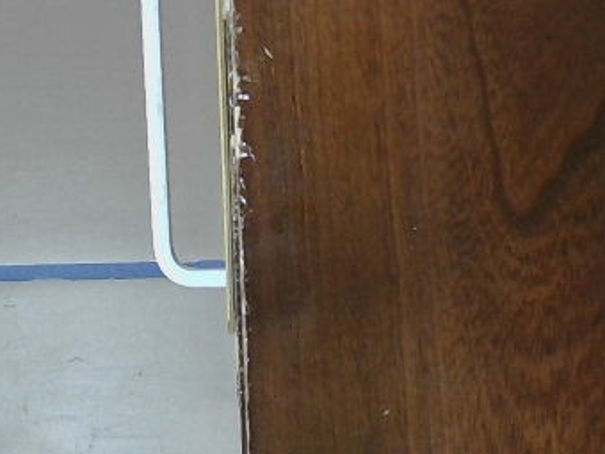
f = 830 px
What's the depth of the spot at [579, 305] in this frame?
The depth is 12.1 inches.

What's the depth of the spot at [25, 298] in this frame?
The depth is 19.3 inches.

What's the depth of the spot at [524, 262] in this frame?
The depth is 12.0 inches.

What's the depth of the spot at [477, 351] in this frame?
The depth is 12.0 inches.

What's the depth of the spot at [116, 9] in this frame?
The depth is 19.3 inches.

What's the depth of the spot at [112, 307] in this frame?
The depth is 19.6 inches.

